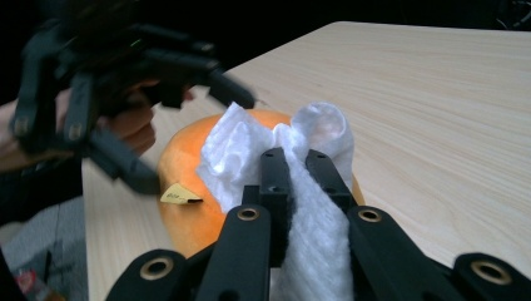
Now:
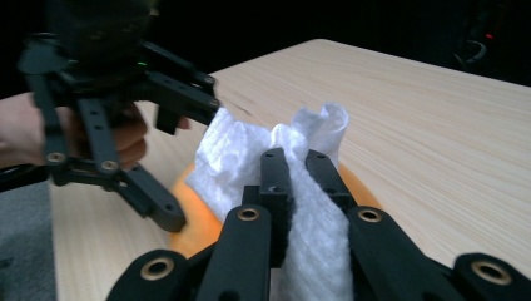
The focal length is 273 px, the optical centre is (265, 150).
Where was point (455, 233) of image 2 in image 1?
[493, 203]
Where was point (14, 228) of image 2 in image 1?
[74, 236]
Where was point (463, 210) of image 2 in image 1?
[503, 177]
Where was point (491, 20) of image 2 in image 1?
out of view
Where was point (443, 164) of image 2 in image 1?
[478, 131]
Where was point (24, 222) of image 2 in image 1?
[81, 230]
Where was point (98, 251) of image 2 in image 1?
[123, 243]
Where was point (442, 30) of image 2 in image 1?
out of view
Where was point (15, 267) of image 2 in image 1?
[77, 270]
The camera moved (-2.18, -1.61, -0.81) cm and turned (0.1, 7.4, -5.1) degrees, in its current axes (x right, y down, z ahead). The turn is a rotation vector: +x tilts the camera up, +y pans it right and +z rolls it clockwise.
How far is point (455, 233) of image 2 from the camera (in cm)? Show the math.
Same point in image 1: (493, 203)
Lens distortion: small
Without the rotation = (493, 203) rotated by (-0.1, -7.4, 5.1) degrees = (434, 216)
Shift in x = 434 - 455 = -21 px
Pixels from centre = 434 - 265 = 169 px
Depth = (focal length * move right - pixels from centre * move ahead) / shift = (273 * (-2.18) - 169 * (-0.81)) / (-21) = (-595.14 - (-136.89)) / (-21) = -458.25 / (-21) = 21.8 cm
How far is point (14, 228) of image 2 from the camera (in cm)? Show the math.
Same point in image 1: (74, 236)
Lens distortion: small
Without the rotation = (74, 236) rotated by (-0.1, -7.4, 5.1) degrees = (8, 225)
Shift in x = 8 - 14 = -6 px, too small to triangulate
Depth ~ 118.0 cm
